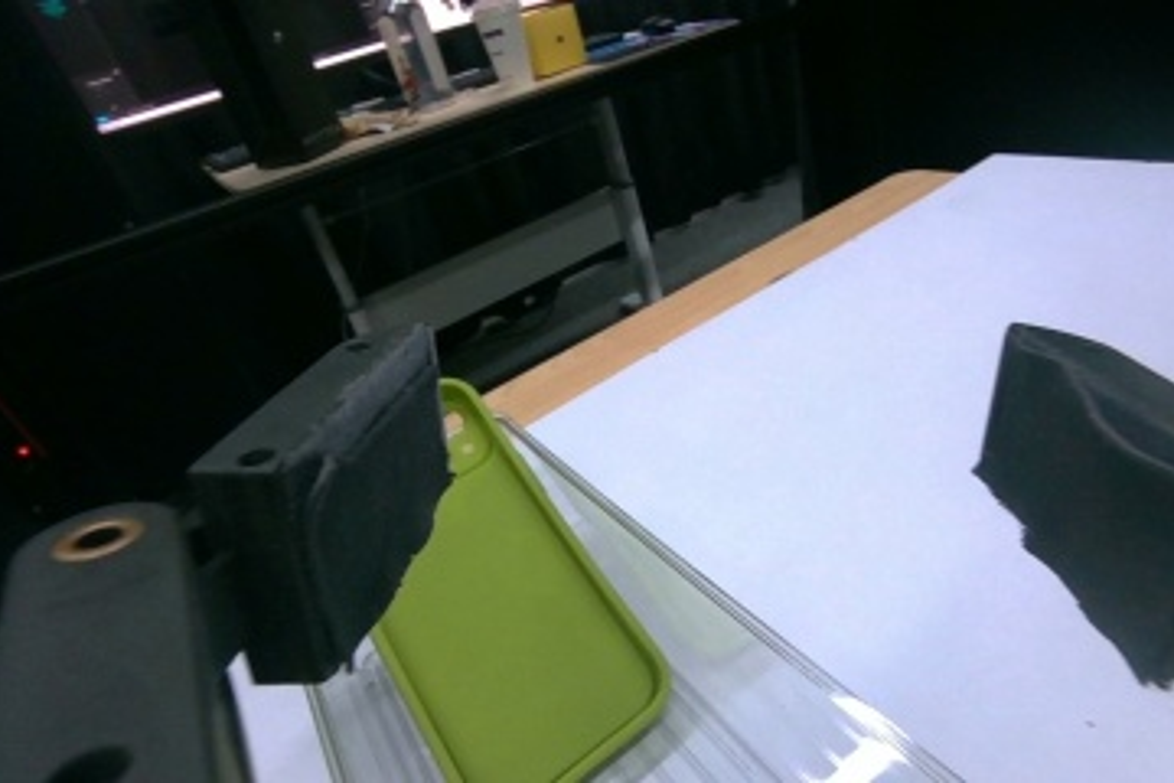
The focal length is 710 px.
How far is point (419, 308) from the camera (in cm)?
168.3
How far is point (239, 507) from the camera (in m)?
0.067
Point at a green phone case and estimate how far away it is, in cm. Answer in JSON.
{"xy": [523, 657], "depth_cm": 23.3}
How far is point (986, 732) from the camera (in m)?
0.209
